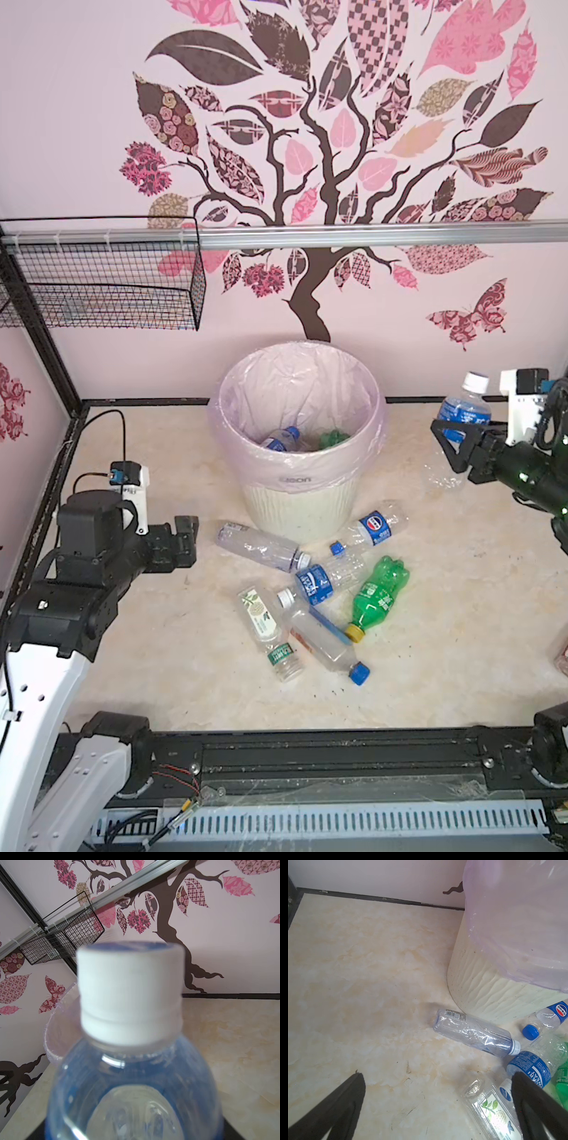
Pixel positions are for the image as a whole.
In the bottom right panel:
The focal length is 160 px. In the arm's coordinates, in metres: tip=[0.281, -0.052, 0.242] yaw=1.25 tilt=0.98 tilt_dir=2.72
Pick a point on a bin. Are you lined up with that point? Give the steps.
Bin: pixel (489, 986)
Going straight down, the gripper lands at: (416, 1086)
Gap right in the image ~ 0.103 m
Gap up in the image ~ 0.131 m
Image right, in the arm's axes = (cos(yaw), sin(yaw)) = (cos(1.25), sin(1.25)) = (0.315, 0.949)
Image up, in the arm's axes = (-sin(yaw), cos(yaw)) = (-0.949, 0.315)
Move = gap right * image right + gap up * image up = 0.103 * (0.315, 0.949) + 0.131 * (-0.949, 0.315) = (-0.092, 0.139) m
New position = tip + move = (0.281, -0.052) + (-0.092, 0.139) = (0.189, 0.087) m
Distance to move = sqrt((-0.092)**2 + 0.139**2) = 0.167 m
Lined up (within 0.02 m)? 0.167 >= 0.02, so no
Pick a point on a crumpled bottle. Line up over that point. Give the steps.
Crumpled bottle: pixel (533, 1066)
Going straight down, the gripper lands at: (416, 1086)
Gap right in the image ~ 0.209 m
Gap up in the image ~ 0.028 m
Image right, in the arm's axes = (cos(yaw), sin(yaw)) = (cos(1.25), sin(1.25)) = (0.315, 0.949)
Image up, in the arm's axes = (-sin(yaw), cos(yaw)) = (-0.949, 0.315)
Move = gap right * image right + gap up * image up = 0.209 * (0.315, 0.949) + 0.028 * (-0.949, 0.315) = (0.039, 0.207) m
New position = tip + move = (0.281, -0.052) + (0.039, 0.207) = (0.320, 0.155) m
Distance to move = sqrt(0.039**2 + 0.207**2) = 0.211 m
Lined up before moving (within 0.02 m)? 0.211 >= 0.02, so no
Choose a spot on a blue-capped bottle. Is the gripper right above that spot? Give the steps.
Blue-capped bottle: pixel (549, 1018)
Going straight down, the gripper lands at: (416, 1086)
Gap right in the image ~ 0.293 m
Gap up in the image ~ 0.125 m
Image right, in the arm's axes = (cos(yaw), sin(yaw)) = (cos(1.25), sin(1.25)) = (0.315, 0.949)
Image up, in the arm's axes = (-sin(yaw), cos(yaw)) = (-0.949, 0.315)
Move = gap right * image right + gap up * image up = 0.293 * (0.315, 0.949) + 0.125 * (-0.949, 0.315) = (-0.026, 0.317) m
New position = tip + move = (0.281, -0.052) + (-0.026, 0.317) = (0.255, 0.265) m
Distance to move = sqrt((-0.026)**2 + 0.317**2) = 0.318 m
Lined up (within 0.02 m)? 0.318 >= 0.02, so no
